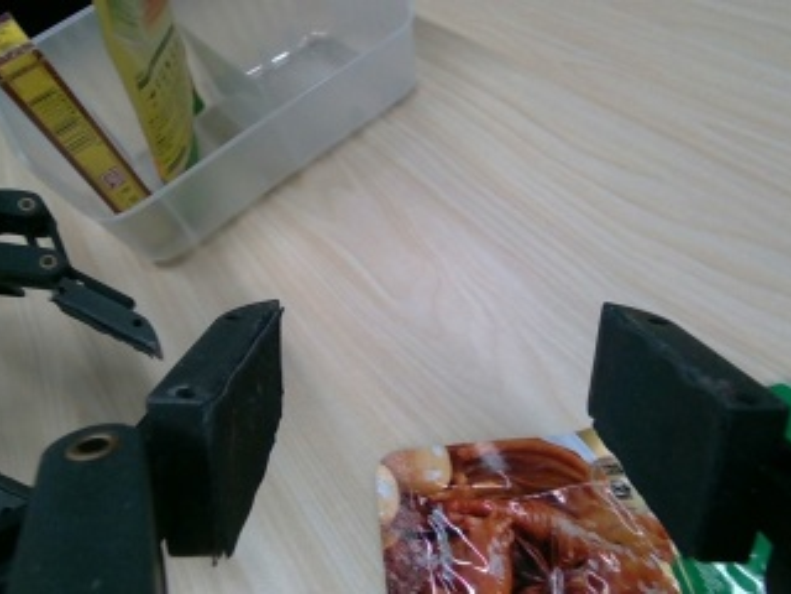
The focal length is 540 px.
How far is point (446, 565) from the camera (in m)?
0.19
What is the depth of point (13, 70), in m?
0.24
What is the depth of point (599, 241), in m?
0.26
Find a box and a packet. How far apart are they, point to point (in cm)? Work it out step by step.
Box: pixel (300, 63), depth ≈ 41.3 cm
Packet: pixel (23, 73), depth ≈ 23.9 cm
Offset in the image plane ≈ 12.5 cm
Depth offset = 41.3 − 23.9 = 17.4 cm
Distance = √(offset in the image plane² + depth offset²) = √(12.5² + 17.4²) = 21.4 cm
